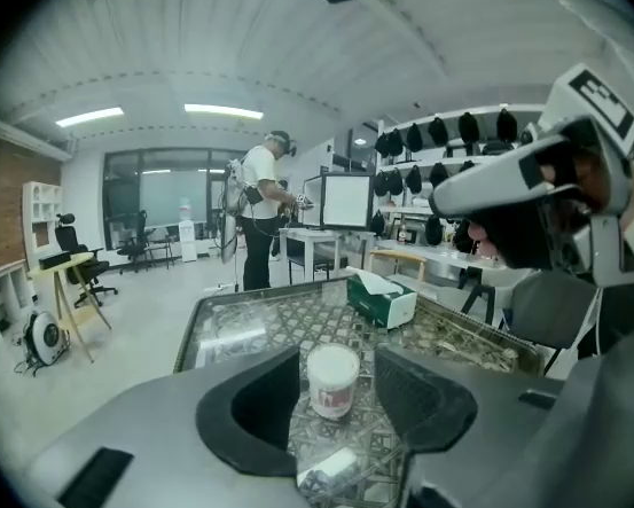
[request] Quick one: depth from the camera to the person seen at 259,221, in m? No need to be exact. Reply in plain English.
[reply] The distance between the lens and the person seen at 259,221 is 1.35 metres.
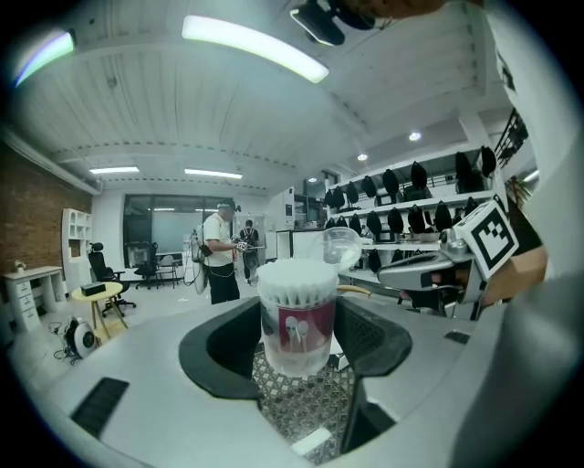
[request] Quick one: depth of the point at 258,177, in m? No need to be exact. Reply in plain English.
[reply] The distance between the lens and the point at 258,177 is 3.76 metres.
